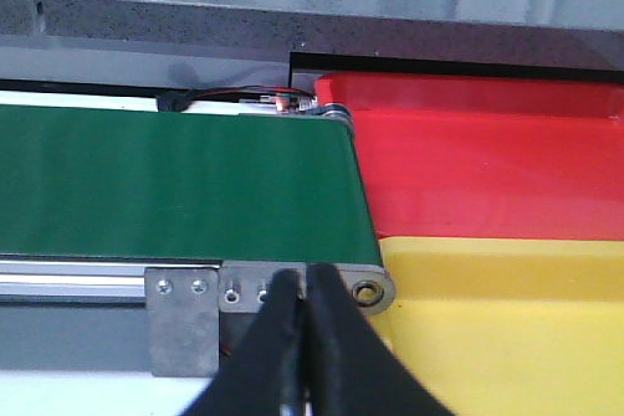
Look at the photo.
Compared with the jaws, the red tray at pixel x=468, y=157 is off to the right.
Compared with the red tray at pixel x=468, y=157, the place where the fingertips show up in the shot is lower.
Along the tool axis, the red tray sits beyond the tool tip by 15.5 in.
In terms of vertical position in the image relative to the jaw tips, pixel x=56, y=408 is further down.
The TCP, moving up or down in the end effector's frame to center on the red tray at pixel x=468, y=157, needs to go 4.8 in down.
